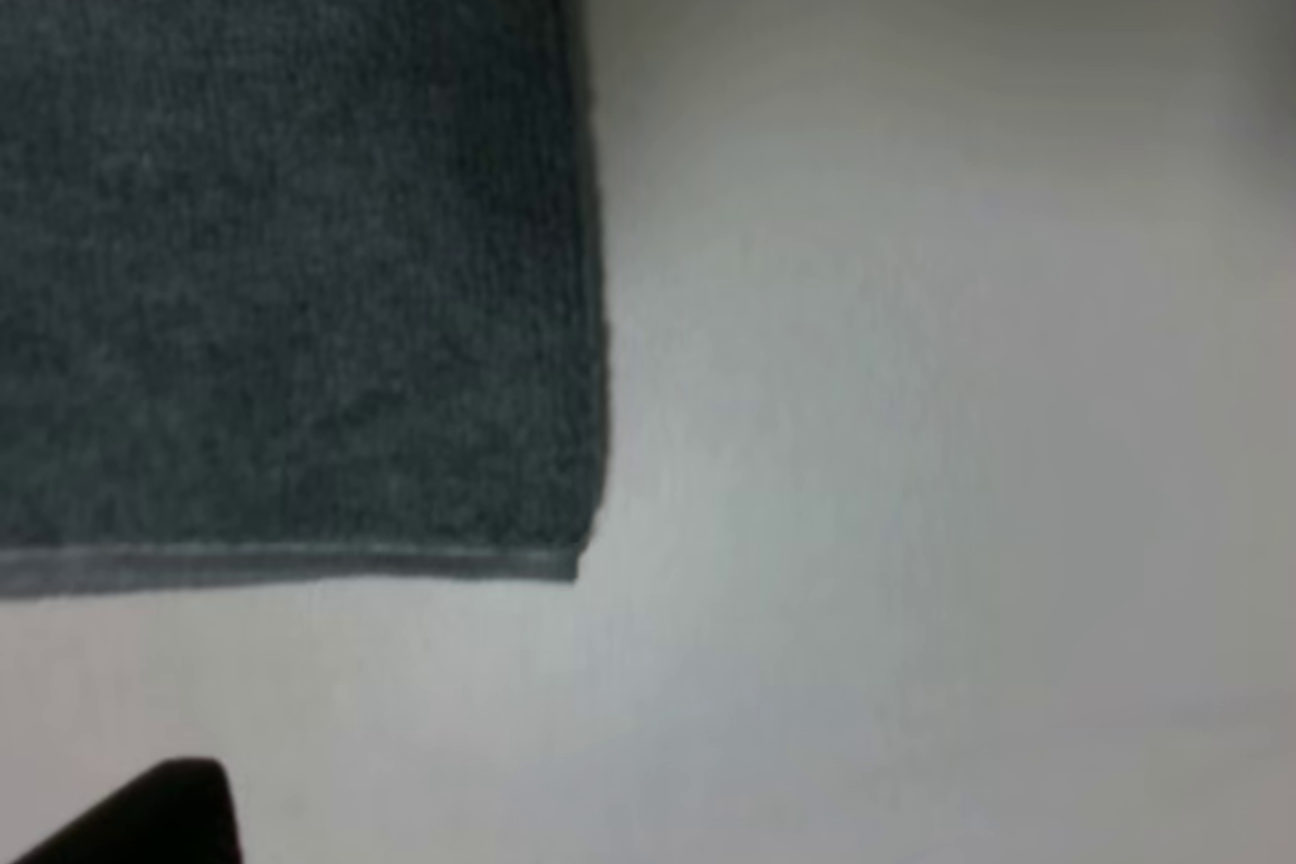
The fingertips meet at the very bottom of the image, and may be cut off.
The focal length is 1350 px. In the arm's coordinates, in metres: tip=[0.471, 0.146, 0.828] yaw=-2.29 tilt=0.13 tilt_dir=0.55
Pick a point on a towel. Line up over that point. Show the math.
Towel: at (300, 262)
Going straight down, the gripper lands at: (814, 506)
Gap right in the picture ≈ -0.070 m
Gap up in the picture ≈ 0.038 m
Picture right, in the arm's axes = (cos(yaw), sin(yaw)) = (cos(-2.29), sin(-2.29)) = (-0.659, -0.752)
Picture up, in the arm's axes = (-sin(yaw), cos(yaw)) = (0.752, -0.659)
Move = gap right × picture right + gap up × picture up = -0.070 × (-0.659, -0.752) + 0.038 × (0.752, -0.659) = (0.075, 0.028) m
Goal = tip + move = (0.471, 0.146) + (0.075, 0.028) = (0.546, 0.174) m
Distance to move = √(0.075² + 0.028²) = 0.080 m
Already lined up (within 0.02 m)? 0.080 ≥ 0.02, so no
